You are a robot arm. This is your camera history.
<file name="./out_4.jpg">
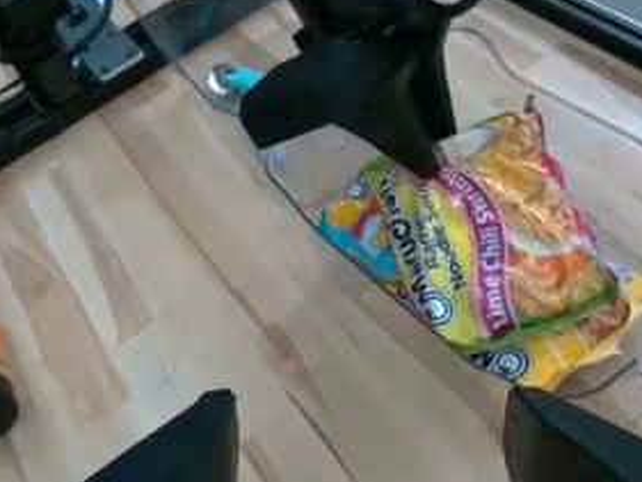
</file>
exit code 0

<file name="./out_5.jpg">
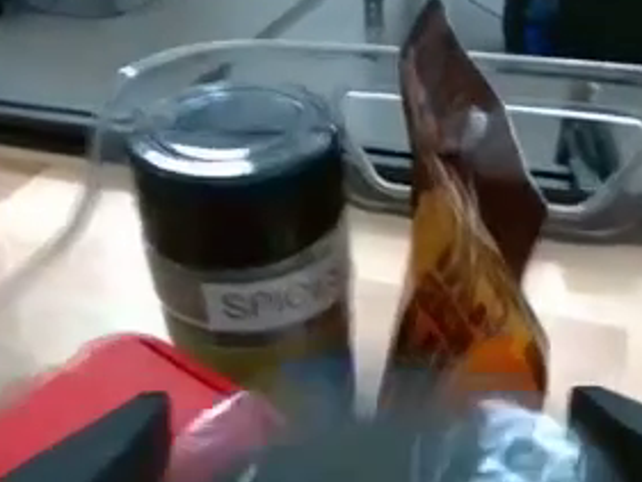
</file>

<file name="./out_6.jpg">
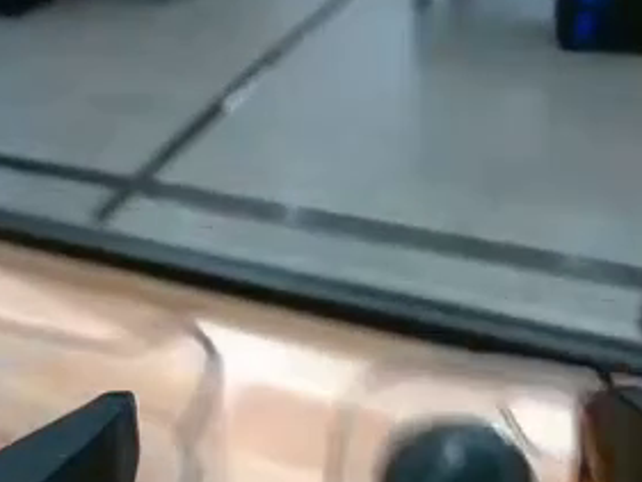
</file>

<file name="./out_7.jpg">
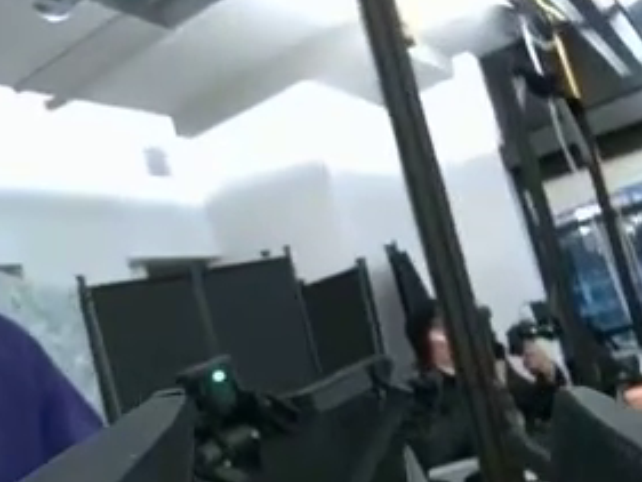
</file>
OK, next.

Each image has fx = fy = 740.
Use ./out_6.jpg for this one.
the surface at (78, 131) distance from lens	2502 mm
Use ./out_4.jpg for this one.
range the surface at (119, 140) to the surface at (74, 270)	151 mm
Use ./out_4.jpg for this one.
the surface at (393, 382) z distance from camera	461 mm
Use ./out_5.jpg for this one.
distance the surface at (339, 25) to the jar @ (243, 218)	3023 mm
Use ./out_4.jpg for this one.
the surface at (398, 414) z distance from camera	446 mm
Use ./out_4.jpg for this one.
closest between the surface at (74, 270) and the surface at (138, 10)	the surface at (74, 270)
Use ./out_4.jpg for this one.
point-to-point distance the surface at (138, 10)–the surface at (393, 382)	529 mm
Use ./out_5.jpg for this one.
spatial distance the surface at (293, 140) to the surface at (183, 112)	26 mm
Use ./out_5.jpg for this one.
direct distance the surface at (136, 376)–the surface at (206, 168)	41 mm
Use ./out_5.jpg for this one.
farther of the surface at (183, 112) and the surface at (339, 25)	the surface at (339, 25)
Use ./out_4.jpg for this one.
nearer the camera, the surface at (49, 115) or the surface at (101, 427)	the surface at (101, 427)
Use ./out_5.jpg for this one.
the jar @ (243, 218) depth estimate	140 mm
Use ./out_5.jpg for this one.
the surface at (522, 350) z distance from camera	126 mm
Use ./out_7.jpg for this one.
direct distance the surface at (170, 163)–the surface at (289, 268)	1141 mm
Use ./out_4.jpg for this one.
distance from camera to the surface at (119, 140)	698 mm
